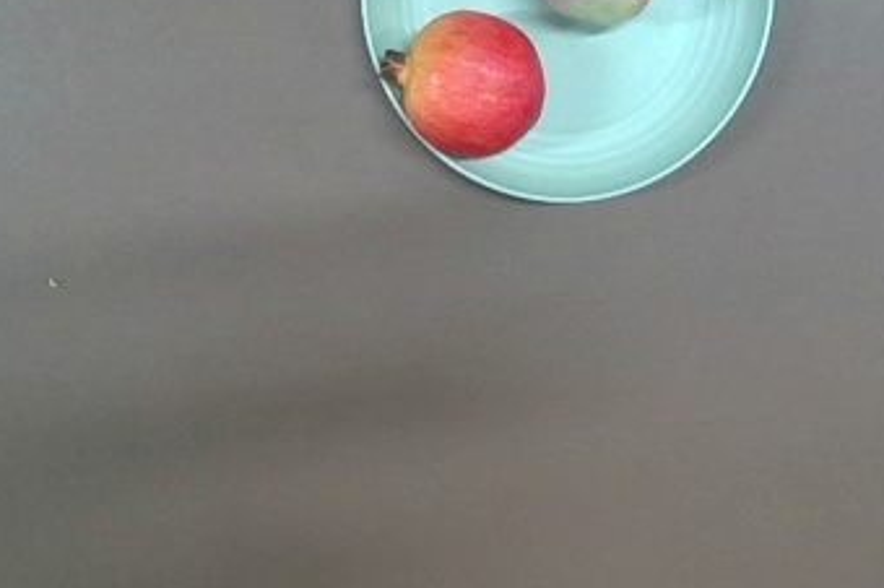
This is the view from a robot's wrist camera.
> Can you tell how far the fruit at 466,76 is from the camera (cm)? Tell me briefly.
Looks like 51.0 cm.
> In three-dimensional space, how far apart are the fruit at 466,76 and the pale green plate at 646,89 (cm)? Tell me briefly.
Best guess: 11.9 cm.
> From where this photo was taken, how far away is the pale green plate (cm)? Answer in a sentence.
Its depth is about 57.7 cm.
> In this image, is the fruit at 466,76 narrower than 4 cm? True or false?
false
